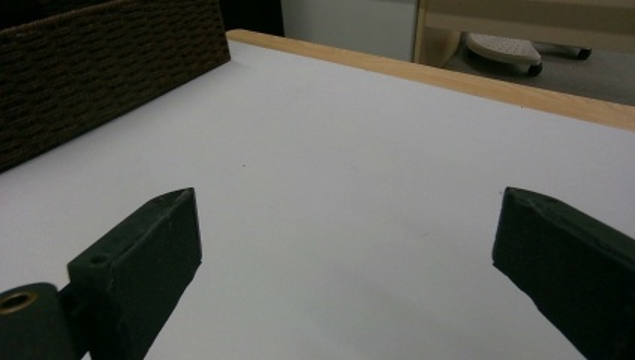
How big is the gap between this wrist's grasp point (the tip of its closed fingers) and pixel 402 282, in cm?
13.2

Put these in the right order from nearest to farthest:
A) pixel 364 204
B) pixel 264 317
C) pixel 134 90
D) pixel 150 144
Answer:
pixel 264 317 → pixel 364 204 → pixel 150 144 → pixel 134 90

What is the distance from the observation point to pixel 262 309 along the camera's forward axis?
21.2cm

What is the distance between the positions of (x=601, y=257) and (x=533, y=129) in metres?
0.319

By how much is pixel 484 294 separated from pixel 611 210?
13.3cm

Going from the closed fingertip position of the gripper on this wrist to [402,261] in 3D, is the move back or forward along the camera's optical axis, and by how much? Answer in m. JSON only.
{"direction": "forward", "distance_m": 0.117}

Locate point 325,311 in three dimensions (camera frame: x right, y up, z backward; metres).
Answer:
(0.006, -0.084, -0.208)

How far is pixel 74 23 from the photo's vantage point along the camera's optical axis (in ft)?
1.155

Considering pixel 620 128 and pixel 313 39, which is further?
pixel 313 39

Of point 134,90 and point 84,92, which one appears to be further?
point 134,90

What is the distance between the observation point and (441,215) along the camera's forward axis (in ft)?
0.845

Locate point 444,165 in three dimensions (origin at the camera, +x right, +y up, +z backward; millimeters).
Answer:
(118, 13, -301)

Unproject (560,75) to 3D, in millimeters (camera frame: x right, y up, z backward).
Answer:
(1188, 505, -1573)

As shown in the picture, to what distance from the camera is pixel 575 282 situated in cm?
6.9

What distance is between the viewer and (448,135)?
334 mm

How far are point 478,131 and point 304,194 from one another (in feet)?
0.635

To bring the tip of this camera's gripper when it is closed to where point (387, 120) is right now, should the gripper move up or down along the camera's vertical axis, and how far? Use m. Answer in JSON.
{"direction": "up", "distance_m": 0.072}

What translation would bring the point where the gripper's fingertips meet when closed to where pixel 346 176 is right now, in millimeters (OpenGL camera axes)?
(19, 10, -189)

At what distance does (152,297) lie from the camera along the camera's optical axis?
2.71 inches

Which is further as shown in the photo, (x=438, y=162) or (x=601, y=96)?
(x=601, y=96)

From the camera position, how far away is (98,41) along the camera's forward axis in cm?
37.4

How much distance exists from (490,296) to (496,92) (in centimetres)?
31.5

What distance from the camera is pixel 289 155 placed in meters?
0.333

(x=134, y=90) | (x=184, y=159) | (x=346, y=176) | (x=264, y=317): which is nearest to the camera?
(x=264, y=317)

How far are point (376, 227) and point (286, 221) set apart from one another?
73 mm

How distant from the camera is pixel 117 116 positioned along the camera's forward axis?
0.424 metres

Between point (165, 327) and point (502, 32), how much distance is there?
144.7cm
